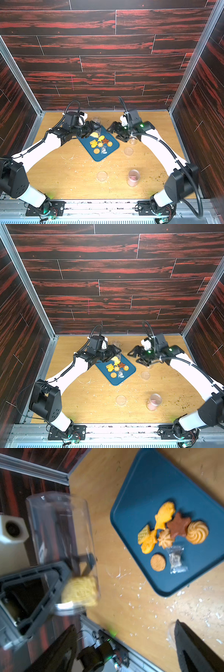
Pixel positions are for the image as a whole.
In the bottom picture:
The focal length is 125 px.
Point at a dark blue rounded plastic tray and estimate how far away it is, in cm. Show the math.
Position in the image: (156, 481)
Edge pixels: (133, 459), (207, 571)
Size in pixels = √((207 − 133)² + (571 − 459)²) = 134 px
Physical size ≈ 31.0 cm
Distance = focal length × physical size / size in pixels = 125 × 31.0 / 134 = 28.9 cm
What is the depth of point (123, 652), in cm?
47.7
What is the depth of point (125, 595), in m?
0.444
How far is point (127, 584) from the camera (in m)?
0.427
